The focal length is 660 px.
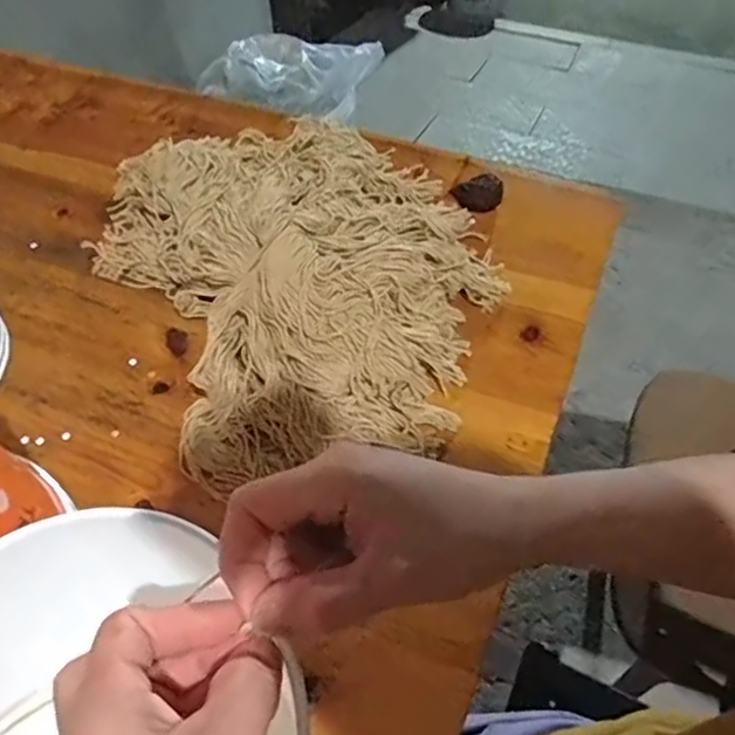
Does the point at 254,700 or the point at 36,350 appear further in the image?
the point at 36,350

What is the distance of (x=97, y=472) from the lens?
43.3 centimetres

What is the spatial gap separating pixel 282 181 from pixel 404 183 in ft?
0.398

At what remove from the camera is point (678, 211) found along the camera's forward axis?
142.5 cm

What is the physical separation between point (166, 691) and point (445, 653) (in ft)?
0.576

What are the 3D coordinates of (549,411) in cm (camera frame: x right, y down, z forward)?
(12.6, 3.0, 45.4)

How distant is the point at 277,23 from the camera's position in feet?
5.170

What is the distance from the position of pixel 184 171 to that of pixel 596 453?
3.156 feet

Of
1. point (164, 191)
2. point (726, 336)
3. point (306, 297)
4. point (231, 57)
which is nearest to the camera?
point (306, 297)

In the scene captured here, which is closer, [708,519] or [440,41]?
[708,519]

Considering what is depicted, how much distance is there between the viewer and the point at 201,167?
1.735 feet

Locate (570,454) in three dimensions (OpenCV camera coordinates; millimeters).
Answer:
(385, 165, 1242)

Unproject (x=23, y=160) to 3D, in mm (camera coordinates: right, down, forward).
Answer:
(-327, -197, 625)

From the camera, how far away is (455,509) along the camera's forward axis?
24.7 centimetres

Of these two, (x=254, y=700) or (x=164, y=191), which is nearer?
(x=254, y=700)

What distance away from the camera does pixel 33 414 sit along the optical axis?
45.9 cm

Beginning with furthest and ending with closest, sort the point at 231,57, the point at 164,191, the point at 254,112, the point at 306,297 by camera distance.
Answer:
the point at 231,57 > the point at 254,112 > the point at 164,191 > the point at 306,297

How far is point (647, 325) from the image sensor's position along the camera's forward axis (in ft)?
4.685

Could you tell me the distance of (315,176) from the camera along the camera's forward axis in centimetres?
54.0

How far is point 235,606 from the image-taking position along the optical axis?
0.239 meters

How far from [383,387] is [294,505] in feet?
0.678

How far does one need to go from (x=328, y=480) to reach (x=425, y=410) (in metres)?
0.212

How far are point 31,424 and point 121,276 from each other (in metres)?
0.141
